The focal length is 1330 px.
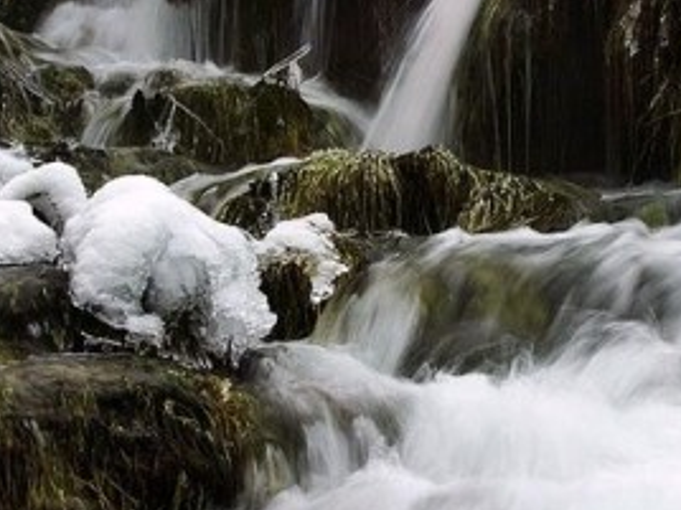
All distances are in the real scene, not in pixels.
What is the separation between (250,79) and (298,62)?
0.39m

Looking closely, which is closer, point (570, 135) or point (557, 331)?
point (557, 331)

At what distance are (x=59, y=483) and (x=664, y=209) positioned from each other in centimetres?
327

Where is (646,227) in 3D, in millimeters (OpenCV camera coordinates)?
(1322, -120, 5653)

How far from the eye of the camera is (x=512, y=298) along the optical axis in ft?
16.3

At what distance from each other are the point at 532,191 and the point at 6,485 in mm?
2958

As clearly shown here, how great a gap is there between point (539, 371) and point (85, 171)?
8.42 feet

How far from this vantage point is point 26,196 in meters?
4.88

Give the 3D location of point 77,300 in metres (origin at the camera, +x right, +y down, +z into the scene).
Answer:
(-0.82, 0.14, 4.29)

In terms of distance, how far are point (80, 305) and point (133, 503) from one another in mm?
833

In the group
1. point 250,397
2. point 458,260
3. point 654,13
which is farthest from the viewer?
point 654,13

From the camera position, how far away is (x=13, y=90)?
283 inches

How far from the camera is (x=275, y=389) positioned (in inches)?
167

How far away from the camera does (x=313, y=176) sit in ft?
19.2

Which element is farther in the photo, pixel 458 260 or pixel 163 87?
pixel 163 87

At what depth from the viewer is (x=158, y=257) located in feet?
14.2

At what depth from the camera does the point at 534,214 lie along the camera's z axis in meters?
5.71

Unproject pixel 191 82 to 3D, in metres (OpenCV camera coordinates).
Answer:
(-0.84, -0.99, 7.66)

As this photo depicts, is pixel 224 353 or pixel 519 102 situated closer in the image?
pixel 224 353

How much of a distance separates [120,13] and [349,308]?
5096 mm

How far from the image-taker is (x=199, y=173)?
6607mm

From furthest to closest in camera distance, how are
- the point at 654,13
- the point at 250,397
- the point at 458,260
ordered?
1. the point at 654,13
2. the point at 458,260
3. the point at 250,397

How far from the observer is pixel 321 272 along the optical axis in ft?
16.5
